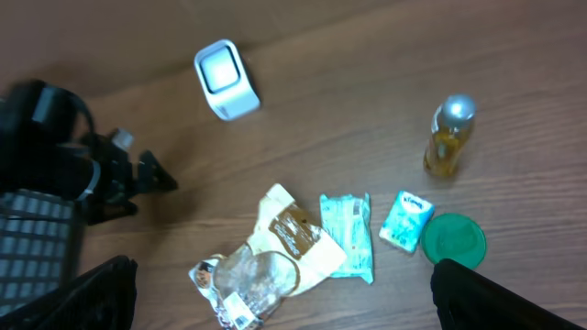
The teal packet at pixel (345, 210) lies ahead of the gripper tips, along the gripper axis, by 310 millimeters.
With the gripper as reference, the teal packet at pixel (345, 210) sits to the right.
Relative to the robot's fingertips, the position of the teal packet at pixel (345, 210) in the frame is higher.
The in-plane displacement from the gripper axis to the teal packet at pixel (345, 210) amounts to 80 millimeters to the right and 180 millimeters down.
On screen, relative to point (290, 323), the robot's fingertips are higher.
